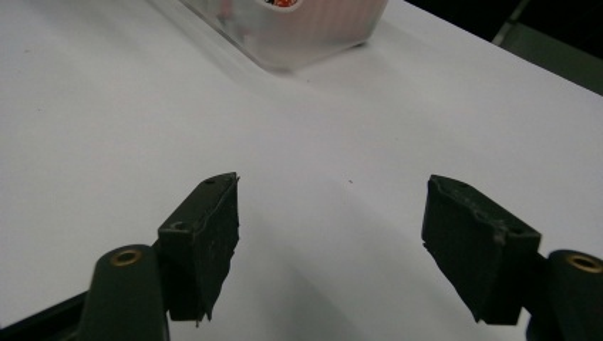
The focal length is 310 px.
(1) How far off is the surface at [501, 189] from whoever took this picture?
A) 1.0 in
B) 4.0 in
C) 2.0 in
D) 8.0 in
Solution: D) 8.0 in
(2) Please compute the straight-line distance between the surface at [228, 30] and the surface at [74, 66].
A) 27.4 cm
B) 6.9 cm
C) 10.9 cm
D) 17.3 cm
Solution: C) 10.9 cm
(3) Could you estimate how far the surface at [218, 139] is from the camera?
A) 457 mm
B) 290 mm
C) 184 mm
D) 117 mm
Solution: C) 184 mm
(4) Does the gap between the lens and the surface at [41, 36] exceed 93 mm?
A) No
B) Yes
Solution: B) Yes
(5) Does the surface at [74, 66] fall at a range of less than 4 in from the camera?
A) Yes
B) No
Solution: B) No
